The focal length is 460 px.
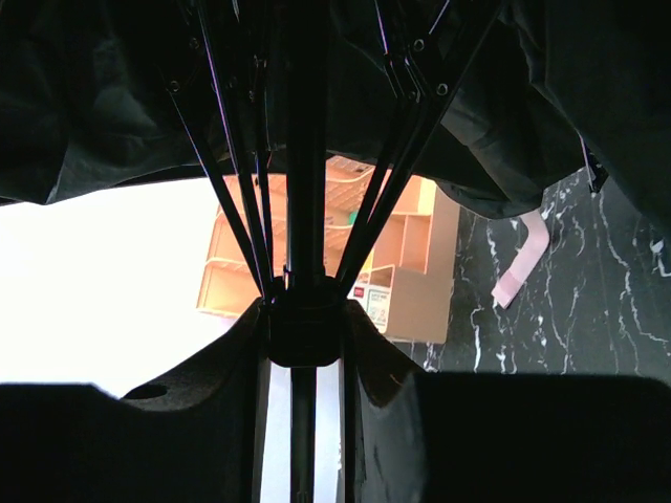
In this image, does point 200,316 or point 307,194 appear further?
point 200,316

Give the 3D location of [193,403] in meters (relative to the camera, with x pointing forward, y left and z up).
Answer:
(0.061, 0.019, -0.021)

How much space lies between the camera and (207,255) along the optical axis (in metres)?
0.81

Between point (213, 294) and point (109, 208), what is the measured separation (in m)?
0.23

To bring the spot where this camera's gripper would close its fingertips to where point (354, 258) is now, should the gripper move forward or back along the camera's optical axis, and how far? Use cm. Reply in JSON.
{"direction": "back", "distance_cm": 2.3}

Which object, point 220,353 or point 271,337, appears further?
point 271,337

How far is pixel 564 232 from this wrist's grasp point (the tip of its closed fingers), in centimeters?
38.0

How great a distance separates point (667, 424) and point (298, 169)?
0.308 feet

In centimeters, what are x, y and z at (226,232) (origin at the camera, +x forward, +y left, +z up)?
(79.8, 19.1, 3.4)

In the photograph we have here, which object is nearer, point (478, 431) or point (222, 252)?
point (478, 431)

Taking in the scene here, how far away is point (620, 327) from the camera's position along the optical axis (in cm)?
37.2

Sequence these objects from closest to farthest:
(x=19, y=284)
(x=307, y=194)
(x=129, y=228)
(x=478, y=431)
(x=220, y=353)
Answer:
(x=478, y=431) → (x=220, y=353) → (x=307, y=194) → (x=19, y=284) → (x=129, y=228)

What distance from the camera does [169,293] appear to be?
0.77 m

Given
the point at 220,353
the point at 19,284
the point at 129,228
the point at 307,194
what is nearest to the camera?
the point at 220,353

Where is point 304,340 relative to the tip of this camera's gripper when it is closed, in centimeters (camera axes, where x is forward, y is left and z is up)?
(-1.9, 0.0, -0.6)

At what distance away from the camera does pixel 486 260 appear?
540 millimetres

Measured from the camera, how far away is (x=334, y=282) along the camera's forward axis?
0.428ft

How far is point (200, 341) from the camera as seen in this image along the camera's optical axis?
76.5cm

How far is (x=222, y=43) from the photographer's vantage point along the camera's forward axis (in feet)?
0.36

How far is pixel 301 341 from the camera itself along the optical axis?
130mm

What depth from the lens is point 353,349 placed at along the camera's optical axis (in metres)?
0.10

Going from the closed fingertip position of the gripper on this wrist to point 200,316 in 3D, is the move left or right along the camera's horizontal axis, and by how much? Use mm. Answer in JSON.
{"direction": "left", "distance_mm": 222}

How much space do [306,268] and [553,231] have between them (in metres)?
0.41

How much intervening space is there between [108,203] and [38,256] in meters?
0.14

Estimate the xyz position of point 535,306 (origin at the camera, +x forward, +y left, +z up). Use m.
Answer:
(0.458, -0.201, -0.056)

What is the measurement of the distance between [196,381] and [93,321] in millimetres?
729

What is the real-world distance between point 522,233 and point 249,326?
1.466 ft
